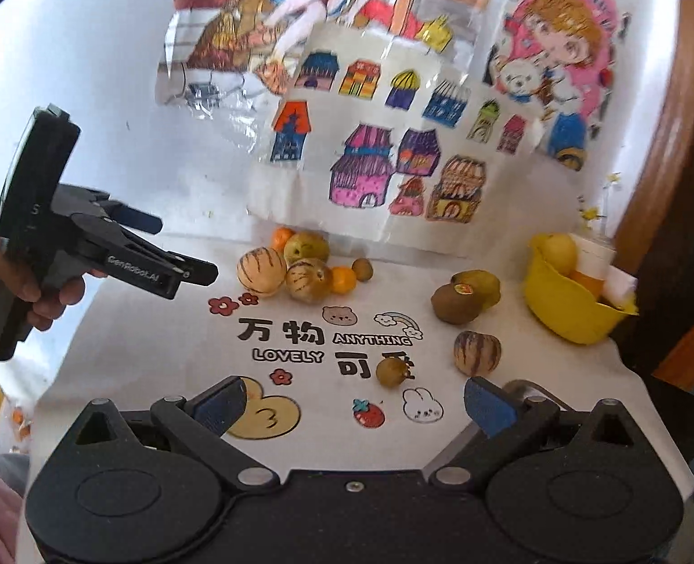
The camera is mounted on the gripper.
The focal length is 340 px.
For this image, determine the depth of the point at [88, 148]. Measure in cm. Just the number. 31.6
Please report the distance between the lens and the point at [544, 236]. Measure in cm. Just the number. 50.5
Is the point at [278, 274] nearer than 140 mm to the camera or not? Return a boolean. false
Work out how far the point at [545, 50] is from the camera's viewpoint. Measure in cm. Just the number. 33.4
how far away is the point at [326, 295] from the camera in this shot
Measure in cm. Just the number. 36.5
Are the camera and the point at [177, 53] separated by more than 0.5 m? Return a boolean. false
